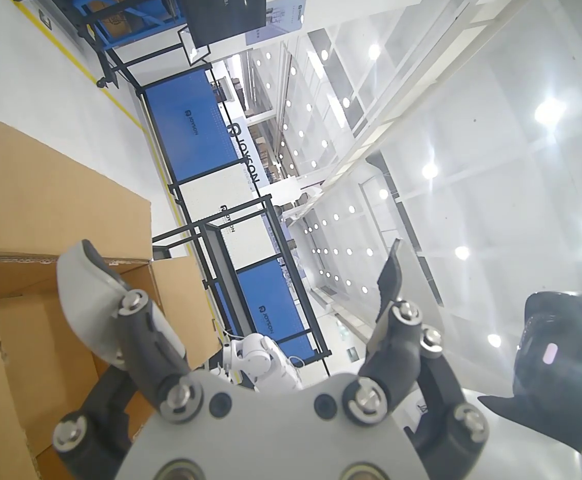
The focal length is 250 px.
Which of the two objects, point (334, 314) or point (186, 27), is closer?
point (186, 27)

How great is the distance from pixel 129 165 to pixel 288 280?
227.0 cm

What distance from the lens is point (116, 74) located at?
2604 mm

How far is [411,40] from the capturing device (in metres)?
4.332

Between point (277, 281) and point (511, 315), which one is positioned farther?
point (511, 315)

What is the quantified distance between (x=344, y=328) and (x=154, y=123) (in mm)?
5766

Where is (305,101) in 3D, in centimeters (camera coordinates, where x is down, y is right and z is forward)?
(-327.9, 34.1, 571.5)

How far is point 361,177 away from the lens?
6.166 m

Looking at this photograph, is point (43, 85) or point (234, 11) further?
point (234, 11)

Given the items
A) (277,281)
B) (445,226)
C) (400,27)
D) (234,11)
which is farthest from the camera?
(445,226)

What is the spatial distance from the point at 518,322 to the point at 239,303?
18.755 ft

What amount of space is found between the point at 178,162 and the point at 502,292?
6158 mm

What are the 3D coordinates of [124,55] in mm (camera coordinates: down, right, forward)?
(-2200, -1974, 2598)

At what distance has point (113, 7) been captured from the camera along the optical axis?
187.5 centimetres

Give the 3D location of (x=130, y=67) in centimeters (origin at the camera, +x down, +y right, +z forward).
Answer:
(-219.8, -204.3, 281.4)

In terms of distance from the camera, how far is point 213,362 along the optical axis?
66.3 cm

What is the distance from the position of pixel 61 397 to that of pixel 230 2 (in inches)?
117.13

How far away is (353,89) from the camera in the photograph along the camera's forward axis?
541.0 cm

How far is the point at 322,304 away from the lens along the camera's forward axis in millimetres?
6333

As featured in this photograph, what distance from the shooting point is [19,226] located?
19.1 centimetres

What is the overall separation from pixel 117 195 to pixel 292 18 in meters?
4.004

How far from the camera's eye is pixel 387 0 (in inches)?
131.81

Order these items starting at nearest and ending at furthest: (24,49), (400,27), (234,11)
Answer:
(24,49) < (234,11) < (400,27)
